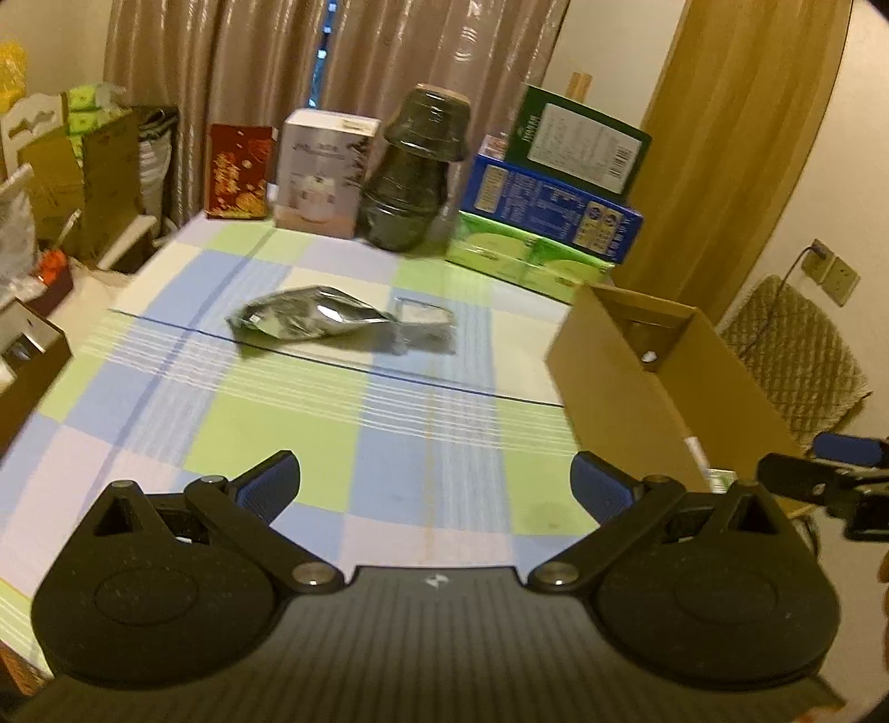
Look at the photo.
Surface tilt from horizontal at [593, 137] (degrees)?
90

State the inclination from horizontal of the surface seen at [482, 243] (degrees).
88

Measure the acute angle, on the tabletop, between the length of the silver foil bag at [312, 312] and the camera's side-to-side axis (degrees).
19

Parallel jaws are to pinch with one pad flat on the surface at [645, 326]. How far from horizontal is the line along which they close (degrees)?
0

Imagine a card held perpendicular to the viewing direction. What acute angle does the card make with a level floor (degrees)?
50

